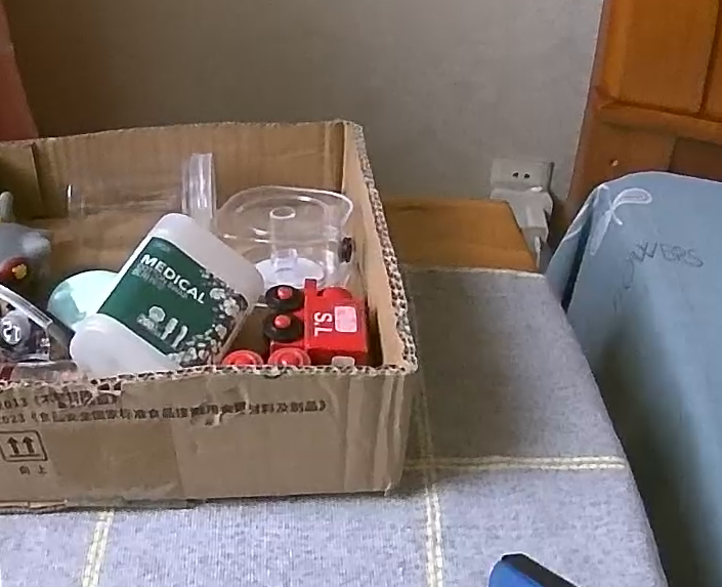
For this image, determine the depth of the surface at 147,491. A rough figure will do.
12 in
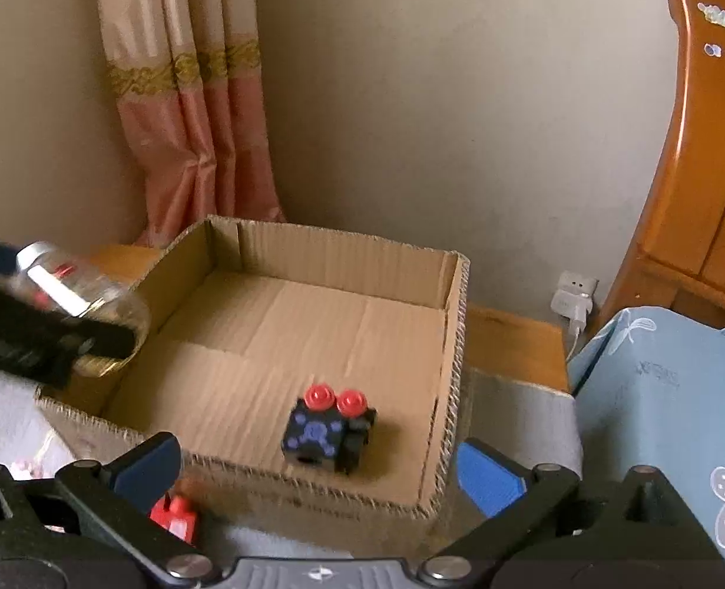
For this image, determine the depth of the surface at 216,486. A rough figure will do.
8 in
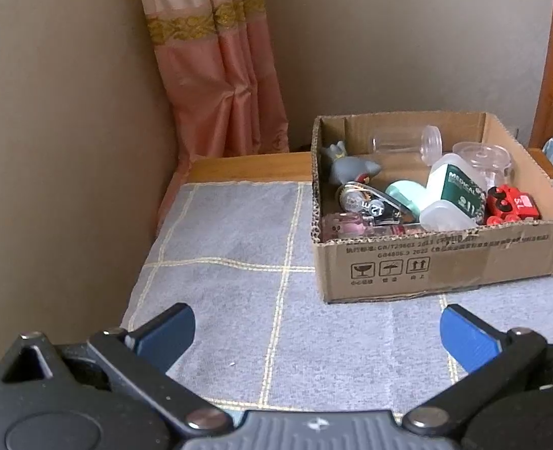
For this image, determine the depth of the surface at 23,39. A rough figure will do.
15 in
